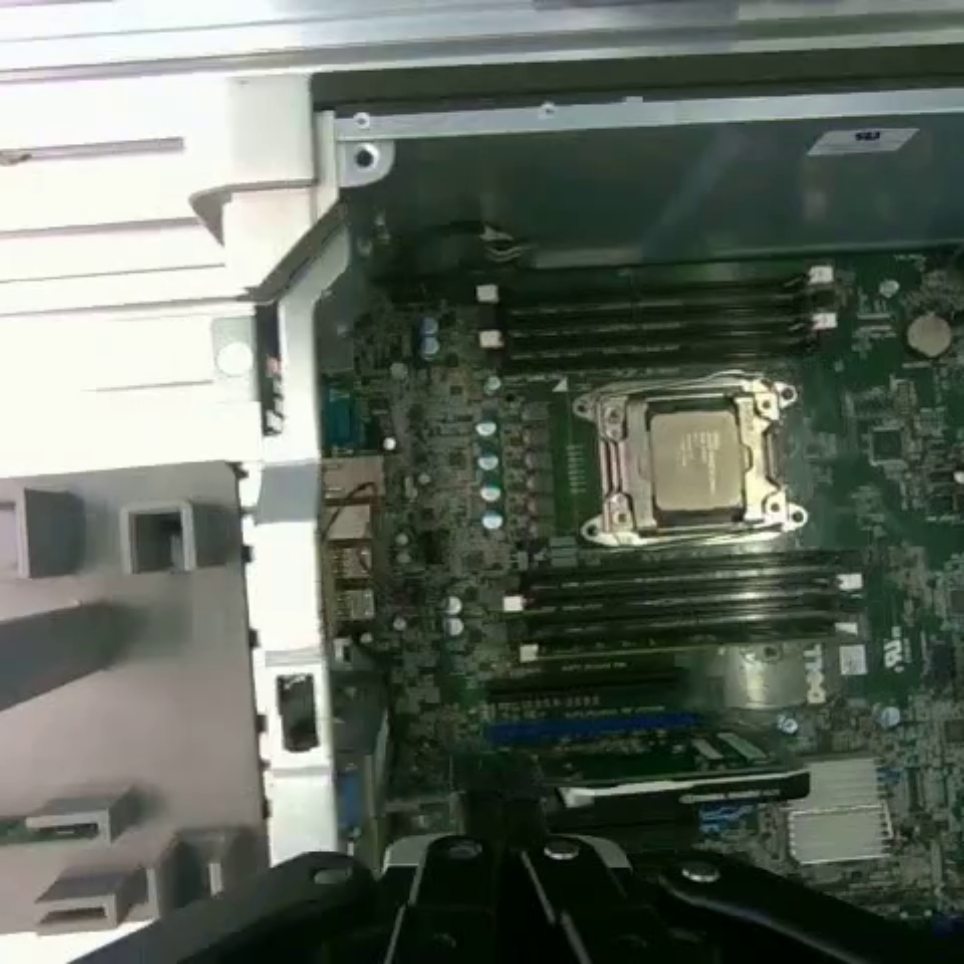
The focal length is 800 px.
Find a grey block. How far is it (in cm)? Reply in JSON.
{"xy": [85, 898], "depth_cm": 33.9}
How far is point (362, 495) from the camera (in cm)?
32.8
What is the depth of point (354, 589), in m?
0.340
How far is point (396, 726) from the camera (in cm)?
35.3
